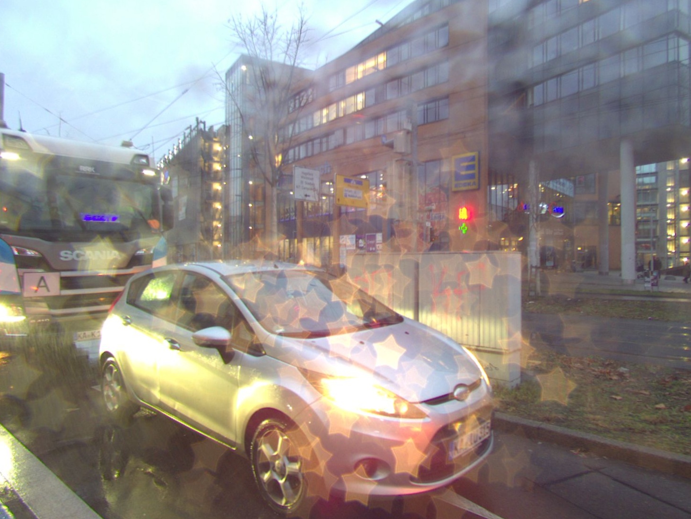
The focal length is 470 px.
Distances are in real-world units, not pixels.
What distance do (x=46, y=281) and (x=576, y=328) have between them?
34.5 feet

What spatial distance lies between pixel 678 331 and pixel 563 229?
35.7m

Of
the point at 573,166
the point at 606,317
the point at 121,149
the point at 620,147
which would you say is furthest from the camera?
the point at 573,166

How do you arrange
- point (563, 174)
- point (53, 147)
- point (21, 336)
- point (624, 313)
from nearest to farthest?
point (21, 336)
point (53, 147)
point (624, 313)
point (563, 174)

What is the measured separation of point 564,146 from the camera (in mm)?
35548

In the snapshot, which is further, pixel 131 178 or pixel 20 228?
pixel 131 178

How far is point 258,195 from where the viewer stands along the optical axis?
2717 inches

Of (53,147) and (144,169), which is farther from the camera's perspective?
(144,169)

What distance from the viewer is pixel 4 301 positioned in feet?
18.5

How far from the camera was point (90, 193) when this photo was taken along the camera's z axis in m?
6.50

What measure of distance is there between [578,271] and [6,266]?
4886 centimetres

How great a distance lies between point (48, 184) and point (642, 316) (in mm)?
14997

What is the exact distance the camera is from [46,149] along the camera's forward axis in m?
6.03

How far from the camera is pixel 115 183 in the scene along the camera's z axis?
26.3 feet

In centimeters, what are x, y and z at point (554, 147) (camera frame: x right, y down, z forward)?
(1611, -845, 3634)

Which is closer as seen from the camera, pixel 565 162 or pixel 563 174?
pixel 565 162

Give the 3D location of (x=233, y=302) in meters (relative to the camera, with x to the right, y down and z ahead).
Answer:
(-1.21, 0.45, 5.10)

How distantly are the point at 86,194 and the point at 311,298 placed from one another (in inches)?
206

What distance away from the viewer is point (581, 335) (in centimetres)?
1032

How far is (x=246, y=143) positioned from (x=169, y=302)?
12.1ft

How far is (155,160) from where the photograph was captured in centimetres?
729

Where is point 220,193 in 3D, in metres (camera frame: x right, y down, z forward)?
(-20.50, -10.50, 77.33)

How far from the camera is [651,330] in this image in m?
11.1
